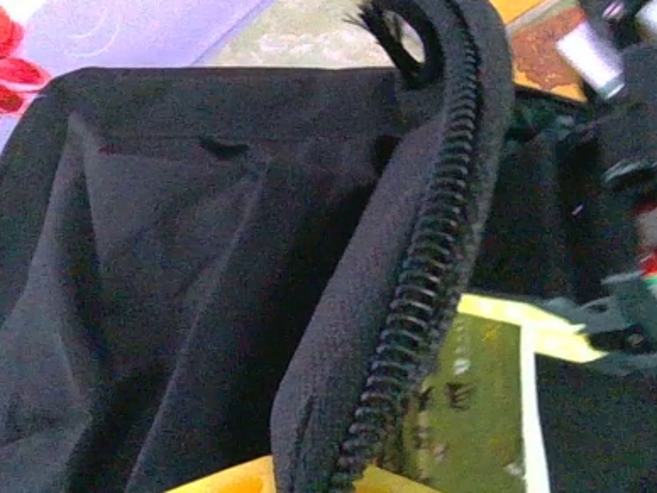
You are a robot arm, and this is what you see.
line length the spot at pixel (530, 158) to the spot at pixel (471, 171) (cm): 13.7
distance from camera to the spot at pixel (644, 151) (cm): 16.3
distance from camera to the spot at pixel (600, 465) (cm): 25.8
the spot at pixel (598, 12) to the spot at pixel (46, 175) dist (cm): 27.6
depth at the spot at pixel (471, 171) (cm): 7.6
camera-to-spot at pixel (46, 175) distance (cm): 35.2
